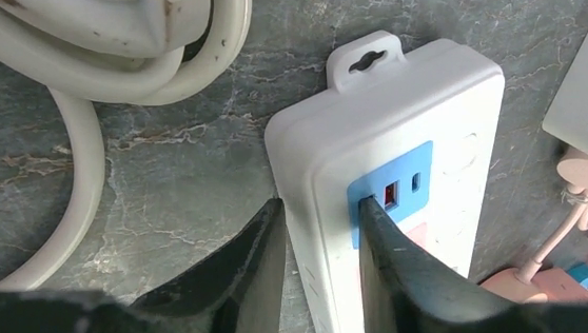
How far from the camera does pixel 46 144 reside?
0.115 meters

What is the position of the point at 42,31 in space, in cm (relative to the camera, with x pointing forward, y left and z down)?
(7.8, 4.2, -2.3)

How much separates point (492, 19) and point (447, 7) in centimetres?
2.8

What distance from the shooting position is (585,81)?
0.712 ft

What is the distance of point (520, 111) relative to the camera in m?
0.222

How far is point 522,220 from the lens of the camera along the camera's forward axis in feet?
1.008

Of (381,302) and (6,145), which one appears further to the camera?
(6,145)

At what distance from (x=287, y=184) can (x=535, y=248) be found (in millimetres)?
300

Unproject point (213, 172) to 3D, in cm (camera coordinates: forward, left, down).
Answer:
(14.6, 2.5, 0.2)

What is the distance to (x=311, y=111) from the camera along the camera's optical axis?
0.139m

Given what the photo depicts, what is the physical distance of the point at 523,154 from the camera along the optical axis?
0.823ft

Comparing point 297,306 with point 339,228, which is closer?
point 339,228

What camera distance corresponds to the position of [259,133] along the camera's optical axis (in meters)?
0.146

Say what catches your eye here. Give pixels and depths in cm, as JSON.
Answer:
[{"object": "grey veined counter", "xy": [7, 170], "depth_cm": 11.4}, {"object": "white socket strip", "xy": [398, 121], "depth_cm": 13.3}]

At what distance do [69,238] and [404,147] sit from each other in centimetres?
9.8

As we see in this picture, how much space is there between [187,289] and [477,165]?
12.6 centimetres

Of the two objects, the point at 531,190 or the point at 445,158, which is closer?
the point at 445,158

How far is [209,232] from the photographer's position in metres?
0.161
